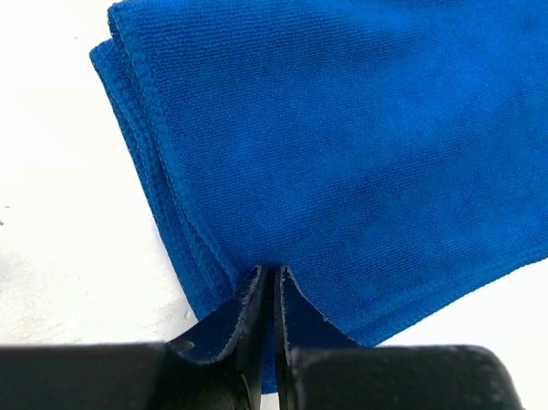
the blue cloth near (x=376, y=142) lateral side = right
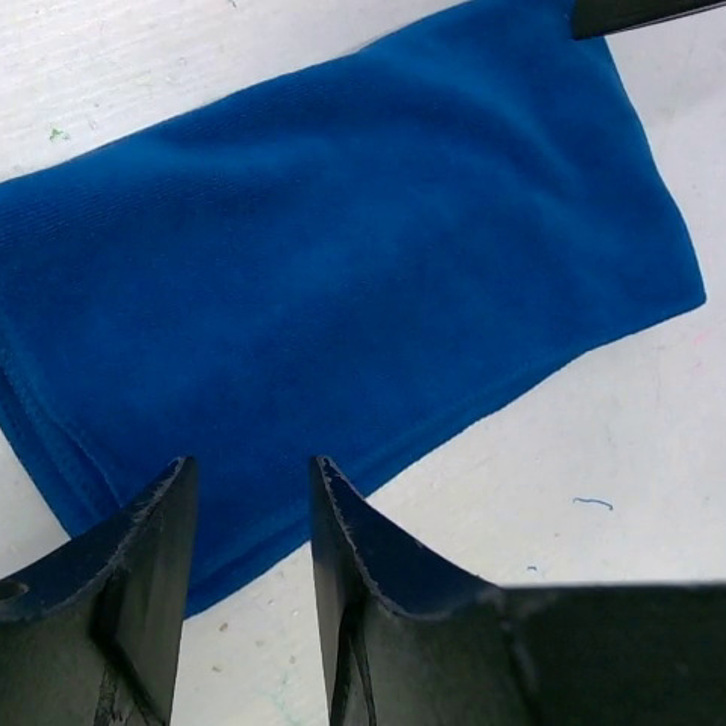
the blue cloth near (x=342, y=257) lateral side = right
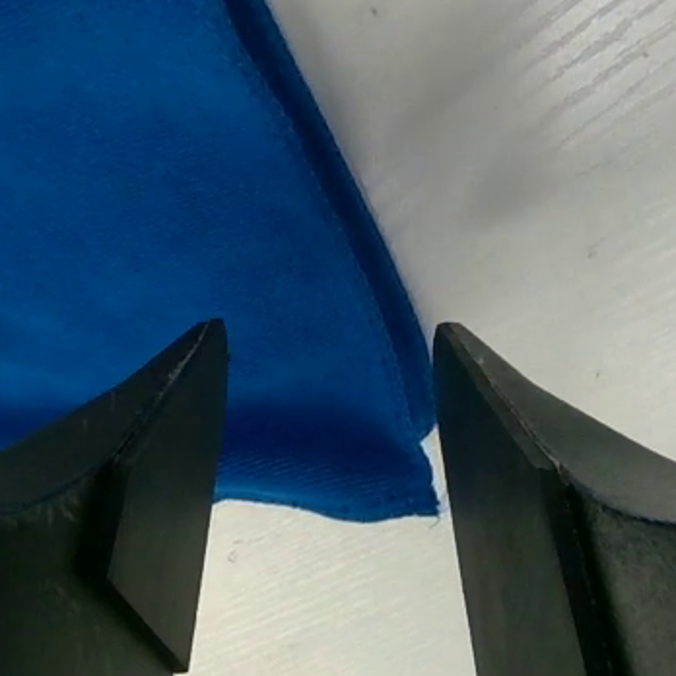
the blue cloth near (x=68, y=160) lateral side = left
